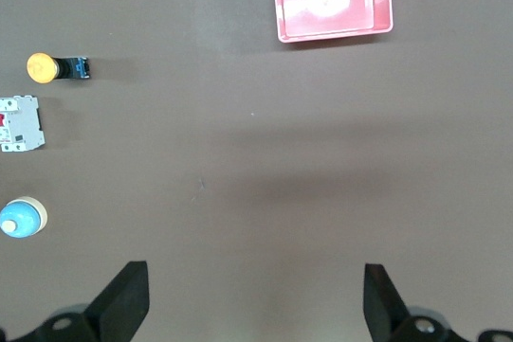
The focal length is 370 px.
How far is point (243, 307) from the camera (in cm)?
62.5
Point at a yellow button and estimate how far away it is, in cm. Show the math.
Location: (42, 67)
Opposite edges: (30, 56), (52, 78)
Size in the image = sqrt((52 - 30)^2 + (78 - 56)^2) = 31 px
Physical size ≈ 4.0 cm
Distance = focal length * physical size / size in the image = 370 * 4.0 / 31 = 47.7 cm
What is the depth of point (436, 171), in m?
0.564
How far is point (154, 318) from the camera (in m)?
0.635
